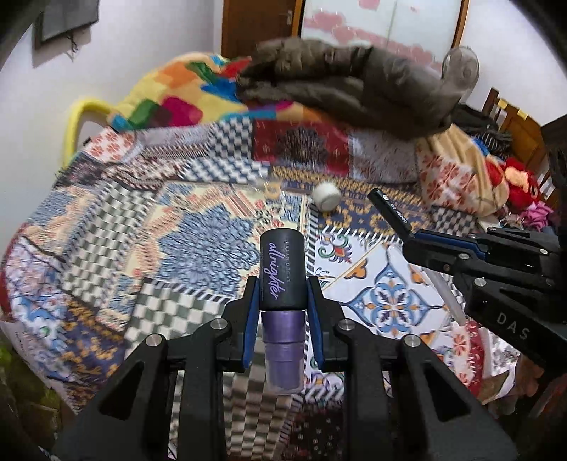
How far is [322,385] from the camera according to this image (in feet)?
0.549

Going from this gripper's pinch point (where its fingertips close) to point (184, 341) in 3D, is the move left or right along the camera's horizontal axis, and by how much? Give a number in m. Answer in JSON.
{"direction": "left", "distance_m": 0.038}

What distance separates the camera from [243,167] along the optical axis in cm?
34.9

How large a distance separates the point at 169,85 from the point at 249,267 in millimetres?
590

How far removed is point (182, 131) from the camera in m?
0.453

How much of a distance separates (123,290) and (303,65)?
51.5 centimetres

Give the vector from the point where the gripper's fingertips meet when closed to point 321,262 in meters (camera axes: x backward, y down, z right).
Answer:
(-0.123, 0.005, 0.044)

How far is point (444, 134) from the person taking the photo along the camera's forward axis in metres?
0.439

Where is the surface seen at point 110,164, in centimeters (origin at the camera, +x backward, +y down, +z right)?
(-39.7, -16.1, -43.4)

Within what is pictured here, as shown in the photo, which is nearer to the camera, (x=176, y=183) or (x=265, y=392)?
(x=265, y=392)

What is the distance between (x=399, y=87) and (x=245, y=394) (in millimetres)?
485

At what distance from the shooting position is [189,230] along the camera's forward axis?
265 millimetres

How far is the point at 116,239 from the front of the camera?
0.801 ft

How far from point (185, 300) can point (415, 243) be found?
220mm

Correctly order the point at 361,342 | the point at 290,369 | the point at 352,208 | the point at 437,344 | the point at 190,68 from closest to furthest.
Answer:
the point at 361,342 → the point at 290,369 → the point at 437,344 → the point at 352,208 → the point at 190,68

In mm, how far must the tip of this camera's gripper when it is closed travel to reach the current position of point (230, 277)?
119

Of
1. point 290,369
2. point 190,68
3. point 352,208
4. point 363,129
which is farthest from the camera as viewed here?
point 190,68

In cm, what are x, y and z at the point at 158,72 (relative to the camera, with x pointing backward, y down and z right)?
(-48.2, -50.7, -40.9)

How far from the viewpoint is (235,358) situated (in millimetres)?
65

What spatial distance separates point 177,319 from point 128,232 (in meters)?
0.156

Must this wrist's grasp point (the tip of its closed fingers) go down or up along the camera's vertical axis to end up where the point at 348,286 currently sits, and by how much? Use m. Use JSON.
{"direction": "down", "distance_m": 0.031}

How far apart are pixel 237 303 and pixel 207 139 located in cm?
43.6

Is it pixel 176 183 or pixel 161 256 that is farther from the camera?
pixel 176 183

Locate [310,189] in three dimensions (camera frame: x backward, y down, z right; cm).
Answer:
(-32.8, -5.9, 4.0)

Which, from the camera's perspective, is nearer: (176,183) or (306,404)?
(306,404)

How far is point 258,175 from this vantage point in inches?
13.31

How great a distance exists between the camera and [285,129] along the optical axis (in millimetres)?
404
